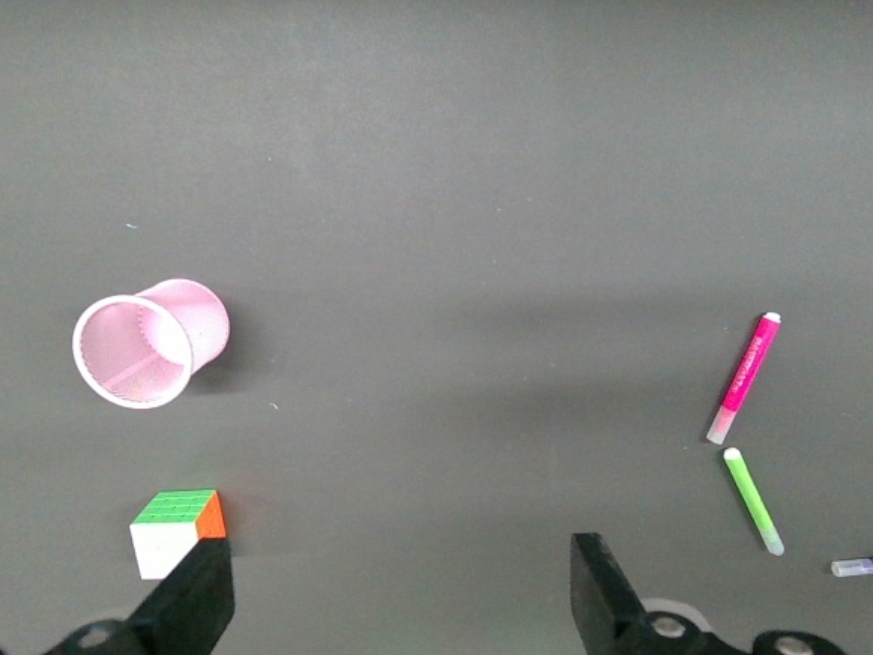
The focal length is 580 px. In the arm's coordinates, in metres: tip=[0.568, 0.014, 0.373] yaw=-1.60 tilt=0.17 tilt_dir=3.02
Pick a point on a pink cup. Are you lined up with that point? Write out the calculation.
Pink cup: at (140, 346)
Spot straight below the gripper: (434, 314)
Gap right in the image ≈ -0.266 m
Gap up in the image ≈ -0.020 m
Image right, in the arm's axes = (cos(yaw), sin(yaw)) = (cos(-1.60), sin(-1.60)) = (-0.029, -1.000)
Image up, in the arm's axes = (-sin(yaw), cos(yaw)) = (1.000, -0.029)
Move = gap right × image right + gap up × image up = -0.266 × (-0.029, -1.000) + (-0.020) × (1.000, -0.029) = (-0.012, 0.267) m
Goal = tip + move = (0.568, 0.014) + (-0.012, 0.267) = (0.556, 0.281) m
Length of the move = √((-0.012)² + 0.267²) = 0.267 m
Lined up (within 0.02 m)? 0.267 ≥ 0.02, so no
